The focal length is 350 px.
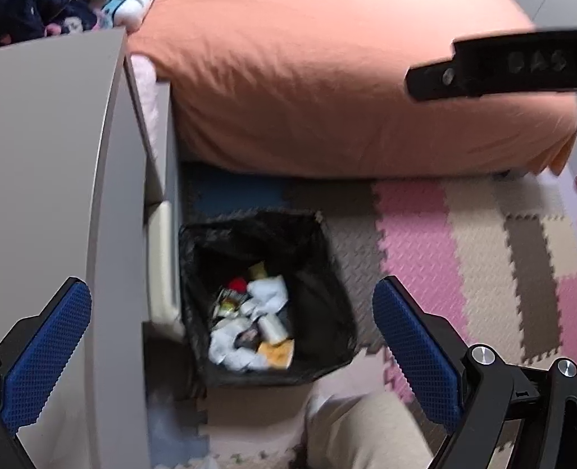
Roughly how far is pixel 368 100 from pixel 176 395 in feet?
2.834

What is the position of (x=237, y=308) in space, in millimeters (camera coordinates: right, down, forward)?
(-127, 191, 875)

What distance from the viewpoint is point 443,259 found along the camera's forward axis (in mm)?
1074

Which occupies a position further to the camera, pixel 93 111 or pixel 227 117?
pixel 227 117

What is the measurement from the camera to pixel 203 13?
63.7 centimetres

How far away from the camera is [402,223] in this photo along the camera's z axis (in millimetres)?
1089

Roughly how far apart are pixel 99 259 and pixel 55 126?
0.098m

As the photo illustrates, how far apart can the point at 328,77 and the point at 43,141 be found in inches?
25.10

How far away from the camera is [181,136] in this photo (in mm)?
761

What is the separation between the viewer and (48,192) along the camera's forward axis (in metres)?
0.170

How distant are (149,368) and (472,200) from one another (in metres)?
1.213

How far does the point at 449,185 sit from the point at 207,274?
3.021 ft

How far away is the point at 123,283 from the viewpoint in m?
0.244

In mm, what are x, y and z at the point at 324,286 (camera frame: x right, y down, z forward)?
(84, 118, 787)

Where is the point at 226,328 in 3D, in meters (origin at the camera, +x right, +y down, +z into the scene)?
(-0.147, 0.236, 0.829)

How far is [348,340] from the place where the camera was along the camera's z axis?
2.313ft

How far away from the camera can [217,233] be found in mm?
746

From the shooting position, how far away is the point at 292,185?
1059mm

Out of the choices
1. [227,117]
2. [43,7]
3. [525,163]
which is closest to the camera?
[43,7]

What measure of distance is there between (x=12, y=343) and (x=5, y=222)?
14.2cm

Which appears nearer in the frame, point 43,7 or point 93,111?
point 93,111

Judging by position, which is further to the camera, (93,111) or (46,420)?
(93,111)

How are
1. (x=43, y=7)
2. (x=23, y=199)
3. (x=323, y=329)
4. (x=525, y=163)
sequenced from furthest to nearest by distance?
(x=525, y=163), (x=323, y=329), (x=43, y=7), (x=23, y=199)
